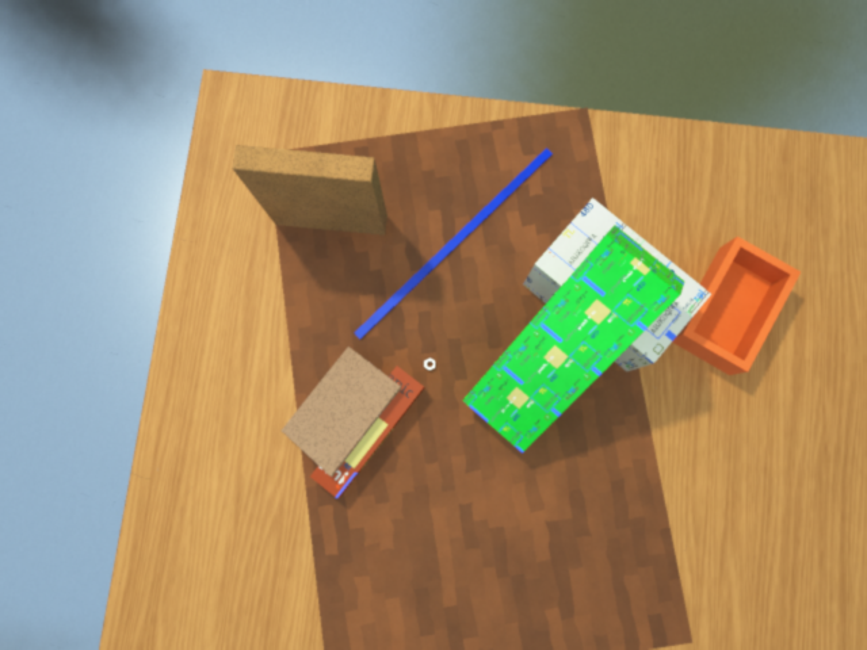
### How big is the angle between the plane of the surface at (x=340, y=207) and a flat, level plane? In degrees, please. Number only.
90

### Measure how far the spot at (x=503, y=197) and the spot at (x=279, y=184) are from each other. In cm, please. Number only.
22.8

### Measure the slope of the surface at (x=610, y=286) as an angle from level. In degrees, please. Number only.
38

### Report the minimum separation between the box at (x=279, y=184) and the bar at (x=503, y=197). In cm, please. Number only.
5.0

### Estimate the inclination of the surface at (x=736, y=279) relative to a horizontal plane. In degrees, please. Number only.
0

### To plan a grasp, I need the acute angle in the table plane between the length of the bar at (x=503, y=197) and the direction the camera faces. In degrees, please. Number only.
46

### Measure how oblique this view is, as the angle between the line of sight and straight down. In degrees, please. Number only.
9

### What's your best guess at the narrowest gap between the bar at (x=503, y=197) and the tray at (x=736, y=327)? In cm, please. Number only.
19.0

